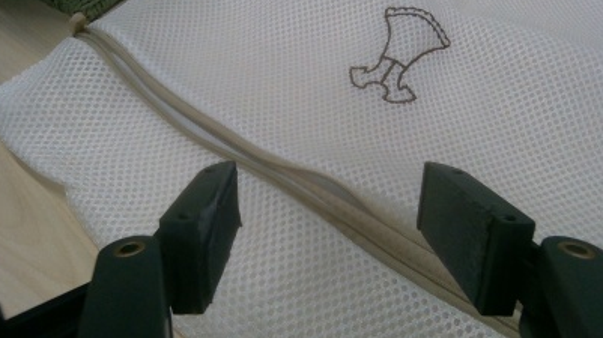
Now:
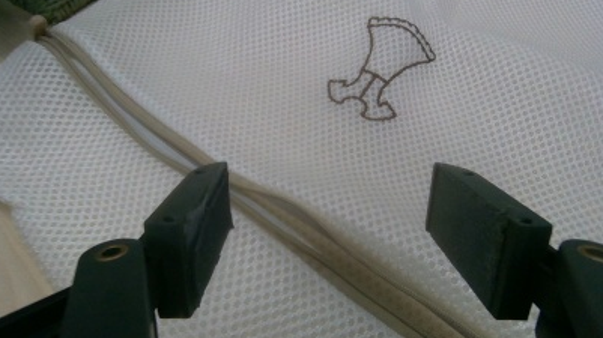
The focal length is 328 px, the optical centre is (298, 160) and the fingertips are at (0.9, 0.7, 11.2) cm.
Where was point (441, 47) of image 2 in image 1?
[455, 34]
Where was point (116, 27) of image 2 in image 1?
[148, 23]
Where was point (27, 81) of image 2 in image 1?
[72, 74]
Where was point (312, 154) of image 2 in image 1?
[339, 135]
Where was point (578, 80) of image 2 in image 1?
[588, 60]
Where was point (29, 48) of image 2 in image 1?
[71, 44]
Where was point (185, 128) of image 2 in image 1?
[219, 113]
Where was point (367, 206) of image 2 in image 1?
[396, 179]
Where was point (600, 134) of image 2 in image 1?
out of view
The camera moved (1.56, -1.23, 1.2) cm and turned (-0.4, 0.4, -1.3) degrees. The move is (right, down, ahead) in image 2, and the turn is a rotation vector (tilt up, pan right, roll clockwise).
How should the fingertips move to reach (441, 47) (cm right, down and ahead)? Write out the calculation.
Same point in image 1: (455, 34)
Lens distortion: small, but the shift is too small to rely on once the turn is undone
Depth ≈ 21.0 cm
Right of the camera = (x - centre x) * depth / focal length = (441 - 298) * 21.0 / 328 = 9.2 cm
Down from the camera = (y - centre y) * depth / focal length = (47 - 160) * 21.0 / 328 = -7.2 cm
Offset = (right, down, depth) - fingertips = (9.2, -7.2, 21.0) - (0.9, 0.7, 11.2) = (8.3, -7.9, 9.8) cm
Between the fingers? no
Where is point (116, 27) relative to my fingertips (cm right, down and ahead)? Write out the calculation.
Same point in image 1: (148, 23)
Lens distortion: small
Without the rotation = (148, 23) rotated by (0.4, -0.4, 1.3) degrees = (148, 16)
Parallax in x = 148 - 116 = 32 px
Pixels from centre = 148 - 298 = -150 px
Depth = (focal length * move right - pixels from centre * move ahead) / parallax = (328 * 1.56 - (-150) * 1.2) / 32 = (511.68 - (-180)) / 32 = 691.68 / 32 = 21.6 cm
Right of the camera = (x - centre x) * depth / focal length = (116 - 298) * 21.6 / 328 = -12.0 cm
Down from the camera = (y - centre y) * depth / focal length = (27 - 160) * 21.6 / 328 = -8.8 cm
Offset = (right, down, depth) - fingertips = (-12.0, -8.8, 21.6) - (0.9, 0.7, 11.2) = (-12.9, -9.5, 10.4) cm
Between the fingers? no
